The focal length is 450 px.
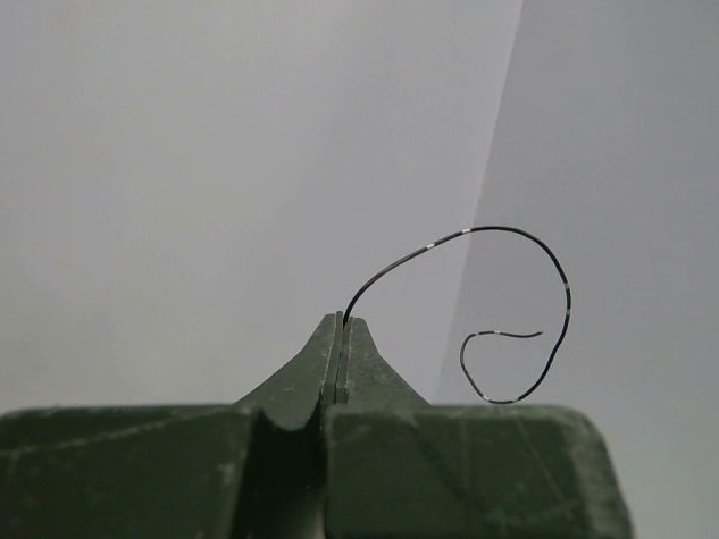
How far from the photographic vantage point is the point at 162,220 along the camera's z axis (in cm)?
36.8

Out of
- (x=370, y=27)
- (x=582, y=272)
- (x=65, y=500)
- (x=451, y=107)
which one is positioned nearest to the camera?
(x=65, y=500)

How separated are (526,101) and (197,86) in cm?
37.3

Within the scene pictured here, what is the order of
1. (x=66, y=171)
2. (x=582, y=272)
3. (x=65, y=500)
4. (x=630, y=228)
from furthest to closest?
(x=582, y=272) > (x=630, y=228) > (x=66, y=171) > (x=65, y=500)

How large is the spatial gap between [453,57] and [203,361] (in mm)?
392

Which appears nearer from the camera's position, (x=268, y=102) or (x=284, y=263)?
(x=268, y=102)

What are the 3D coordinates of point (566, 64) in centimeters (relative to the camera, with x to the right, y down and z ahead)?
(22.7, -22.6, 48.4)

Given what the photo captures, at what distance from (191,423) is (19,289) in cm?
40.8

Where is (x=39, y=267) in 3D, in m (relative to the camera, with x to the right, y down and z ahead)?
(-0.252, -0.002, 0.349)

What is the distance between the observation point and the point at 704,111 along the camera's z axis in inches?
17.16

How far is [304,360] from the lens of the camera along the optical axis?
0.102m

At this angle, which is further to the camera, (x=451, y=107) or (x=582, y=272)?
(x=582, y=272)

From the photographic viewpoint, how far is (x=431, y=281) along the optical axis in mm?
583

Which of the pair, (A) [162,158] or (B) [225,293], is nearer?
(A) [162,158]

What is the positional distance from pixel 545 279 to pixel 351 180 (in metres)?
0.314

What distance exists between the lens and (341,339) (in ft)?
0.386

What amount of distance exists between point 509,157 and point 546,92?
0.084 m

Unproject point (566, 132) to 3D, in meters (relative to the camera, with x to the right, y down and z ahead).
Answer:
(0.239, -0.158, 0.509)

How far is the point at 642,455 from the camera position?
1.931 feet

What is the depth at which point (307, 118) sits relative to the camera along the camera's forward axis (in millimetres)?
380

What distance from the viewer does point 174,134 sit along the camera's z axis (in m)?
0.347

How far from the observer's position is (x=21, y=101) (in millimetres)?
302
